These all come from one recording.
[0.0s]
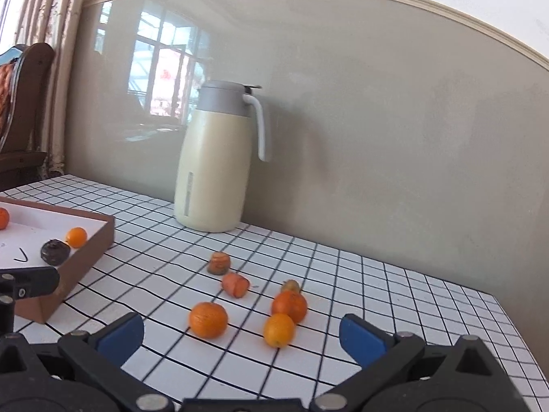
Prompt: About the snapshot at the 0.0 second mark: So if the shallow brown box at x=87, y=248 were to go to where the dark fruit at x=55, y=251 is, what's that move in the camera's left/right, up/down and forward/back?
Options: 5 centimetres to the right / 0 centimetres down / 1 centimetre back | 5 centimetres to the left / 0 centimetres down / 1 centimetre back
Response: 5 centimetres to the left / 0 centimetres down / 1 centimetre back

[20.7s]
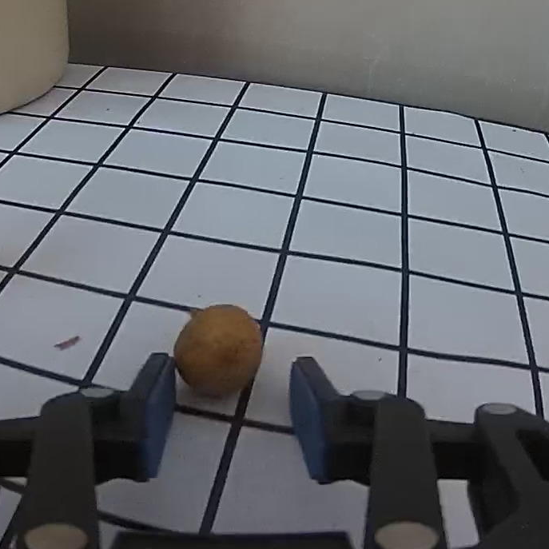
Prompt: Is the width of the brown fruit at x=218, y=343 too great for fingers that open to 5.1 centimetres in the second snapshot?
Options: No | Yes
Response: No

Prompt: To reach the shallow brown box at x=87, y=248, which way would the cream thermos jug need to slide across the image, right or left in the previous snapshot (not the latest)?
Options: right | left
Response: left

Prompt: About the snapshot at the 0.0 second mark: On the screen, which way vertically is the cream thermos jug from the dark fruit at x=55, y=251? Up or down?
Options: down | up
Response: up

